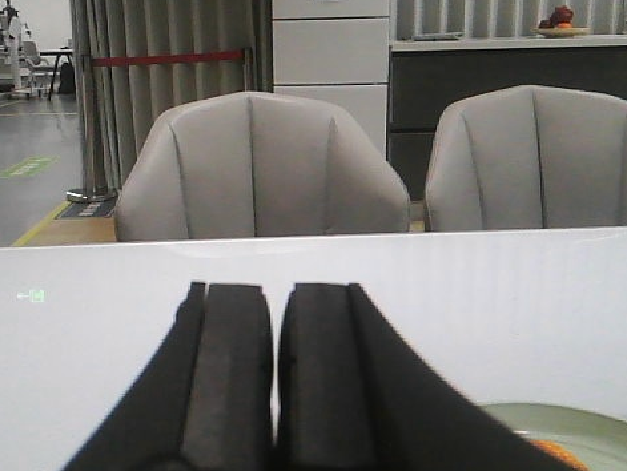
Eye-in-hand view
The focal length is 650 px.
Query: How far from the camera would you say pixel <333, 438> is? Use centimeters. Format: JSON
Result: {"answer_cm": 8.1}
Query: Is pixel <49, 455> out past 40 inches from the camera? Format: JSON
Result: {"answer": false}
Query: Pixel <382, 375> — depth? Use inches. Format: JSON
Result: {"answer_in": 3.3}
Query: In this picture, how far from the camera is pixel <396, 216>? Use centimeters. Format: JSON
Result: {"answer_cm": 108.5}
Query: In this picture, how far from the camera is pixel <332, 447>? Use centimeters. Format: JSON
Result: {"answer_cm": 7.9}
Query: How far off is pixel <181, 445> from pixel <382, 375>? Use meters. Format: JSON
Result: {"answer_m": 0.026}
